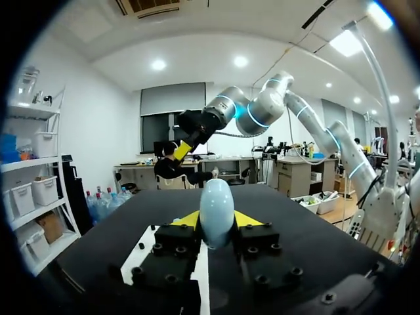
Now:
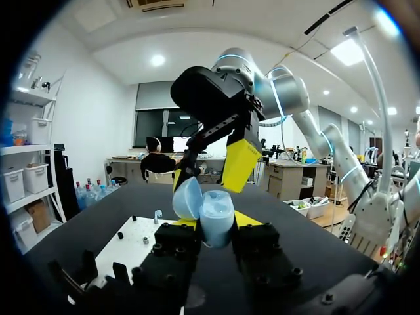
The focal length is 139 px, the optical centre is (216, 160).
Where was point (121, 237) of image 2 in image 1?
[142, 248]
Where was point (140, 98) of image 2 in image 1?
[144, 104]
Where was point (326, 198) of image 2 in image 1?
[336, 192]
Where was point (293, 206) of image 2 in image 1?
[303, 202]
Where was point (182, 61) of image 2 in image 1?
[183, 63]
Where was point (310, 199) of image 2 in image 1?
[319, 195]
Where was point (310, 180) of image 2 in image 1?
[319, 175]
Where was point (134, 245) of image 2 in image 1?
hidden
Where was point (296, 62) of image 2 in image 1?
[297, 56]
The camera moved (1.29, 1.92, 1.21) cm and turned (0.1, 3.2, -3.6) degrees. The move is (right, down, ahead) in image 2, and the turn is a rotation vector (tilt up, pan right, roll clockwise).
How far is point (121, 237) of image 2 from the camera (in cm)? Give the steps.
Same point in image 1: (142, 248)
Lens distortion: too large to triangulate
Depth ≈ 19.5 cm
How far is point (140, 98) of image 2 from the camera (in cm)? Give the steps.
Same point in image 1: (144, 104)
Lens distortion: too large to triangulate
Depth ≈ 274.8 cm
